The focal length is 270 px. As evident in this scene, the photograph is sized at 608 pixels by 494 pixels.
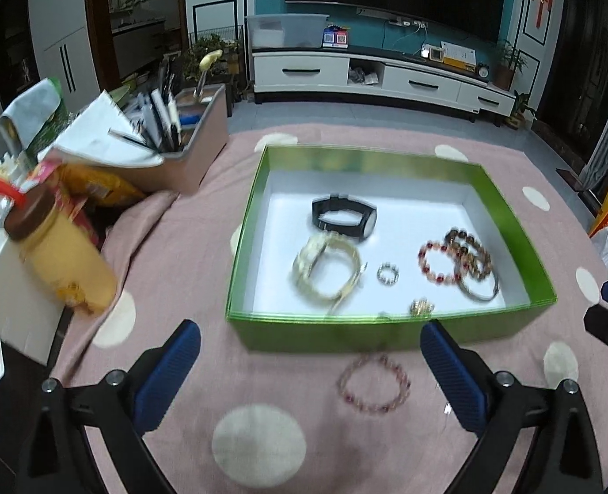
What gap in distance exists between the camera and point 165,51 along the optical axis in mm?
2510

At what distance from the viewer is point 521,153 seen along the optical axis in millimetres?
482

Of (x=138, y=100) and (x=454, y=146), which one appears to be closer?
(x=138, y=100)

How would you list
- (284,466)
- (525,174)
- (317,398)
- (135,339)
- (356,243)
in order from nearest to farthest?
(284,466), (317,398), (135,339), (356,243), (525,174)

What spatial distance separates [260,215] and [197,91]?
0.225 metres

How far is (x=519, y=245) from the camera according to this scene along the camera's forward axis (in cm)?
21.9

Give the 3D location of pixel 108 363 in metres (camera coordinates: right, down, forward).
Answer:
(-0.186, 0.111, 0.191)

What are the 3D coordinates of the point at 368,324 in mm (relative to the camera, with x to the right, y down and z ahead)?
(40, 49, 162)

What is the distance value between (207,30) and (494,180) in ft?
6.549

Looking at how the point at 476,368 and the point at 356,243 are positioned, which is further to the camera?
the point at 356,243

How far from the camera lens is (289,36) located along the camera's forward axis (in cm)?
128.3

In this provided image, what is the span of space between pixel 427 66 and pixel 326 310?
1.873m

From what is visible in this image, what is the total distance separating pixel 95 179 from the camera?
236 millimetres

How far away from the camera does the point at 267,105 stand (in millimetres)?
1609

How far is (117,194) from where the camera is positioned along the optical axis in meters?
0.283

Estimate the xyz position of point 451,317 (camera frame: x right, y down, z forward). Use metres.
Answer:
(0.098, 0.048, 0.159)

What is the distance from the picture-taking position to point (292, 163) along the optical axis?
0.304 meters

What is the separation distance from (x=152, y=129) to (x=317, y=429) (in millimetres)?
389

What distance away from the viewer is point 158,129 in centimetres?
30.7

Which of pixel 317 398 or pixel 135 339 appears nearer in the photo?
pixel 317 398

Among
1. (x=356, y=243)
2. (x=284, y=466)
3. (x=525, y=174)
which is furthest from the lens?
(x=525, y=174)

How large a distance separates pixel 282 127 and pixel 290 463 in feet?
1.564

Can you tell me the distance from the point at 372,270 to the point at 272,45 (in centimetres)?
165.1
